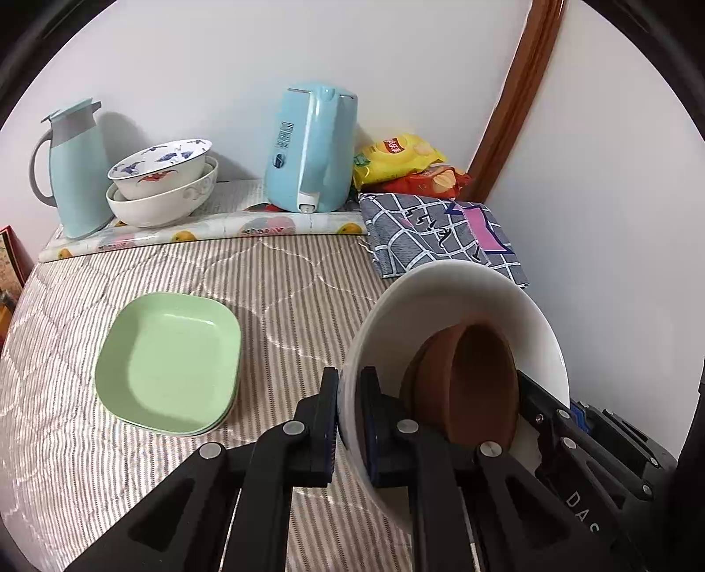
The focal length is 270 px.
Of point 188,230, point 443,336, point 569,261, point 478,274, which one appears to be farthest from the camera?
point 569,261

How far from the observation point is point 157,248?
0.32 m

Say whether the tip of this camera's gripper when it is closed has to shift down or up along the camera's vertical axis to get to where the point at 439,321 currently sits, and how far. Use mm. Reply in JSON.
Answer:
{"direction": "up", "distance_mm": 27}

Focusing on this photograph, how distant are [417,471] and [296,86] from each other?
434 mm

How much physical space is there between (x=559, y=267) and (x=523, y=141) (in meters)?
0.30

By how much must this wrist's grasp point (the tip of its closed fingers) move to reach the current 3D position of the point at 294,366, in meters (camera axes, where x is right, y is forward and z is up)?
(-0.054, 0.136, -0.027)

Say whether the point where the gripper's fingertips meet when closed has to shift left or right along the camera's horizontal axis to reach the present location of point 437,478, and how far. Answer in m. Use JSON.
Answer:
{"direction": "right", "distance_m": 0.023}

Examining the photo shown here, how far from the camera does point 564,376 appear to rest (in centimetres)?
10.6

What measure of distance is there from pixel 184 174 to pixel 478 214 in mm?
481

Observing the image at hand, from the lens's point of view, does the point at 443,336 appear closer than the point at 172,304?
Yes

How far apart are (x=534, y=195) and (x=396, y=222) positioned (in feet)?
1.25

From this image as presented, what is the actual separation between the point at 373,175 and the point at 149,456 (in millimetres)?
506

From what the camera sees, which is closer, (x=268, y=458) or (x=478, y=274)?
(x=268, y=458)

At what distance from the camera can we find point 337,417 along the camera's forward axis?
8.7cm

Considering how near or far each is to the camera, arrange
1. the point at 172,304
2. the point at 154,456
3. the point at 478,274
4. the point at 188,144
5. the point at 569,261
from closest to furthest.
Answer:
the point at 478,274, the point at 154,456, the point at 172,304, the point at 188,144, the point at 569,261

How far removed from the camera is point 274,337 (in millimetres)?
281

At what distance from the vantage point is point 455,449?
0.232 feet

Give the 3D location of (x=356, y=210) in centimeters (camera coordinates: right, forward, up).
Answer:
(1.4, 43.3, 15.9)

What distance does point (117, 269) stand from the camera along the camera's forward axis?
0.28 metres

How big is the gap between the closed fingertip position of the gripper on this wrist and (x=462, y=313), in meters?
0.07

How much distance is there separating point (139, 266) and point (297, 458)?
366 millimetres

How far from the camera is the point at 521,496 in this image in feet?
0.16

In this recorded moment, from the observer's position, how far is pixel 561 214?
0.40 meters

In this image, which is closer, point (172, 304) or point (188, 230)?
point (172, 304)

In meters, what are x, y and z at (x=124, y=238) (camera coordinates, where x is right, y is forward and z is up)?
(-0.332, 0.290, 0.100)

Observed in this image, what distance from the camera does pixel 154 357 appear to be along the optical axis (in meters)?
0.22

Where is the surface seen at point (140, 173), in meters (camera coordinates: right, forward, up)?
(-0.361, 0.324, 0.231)
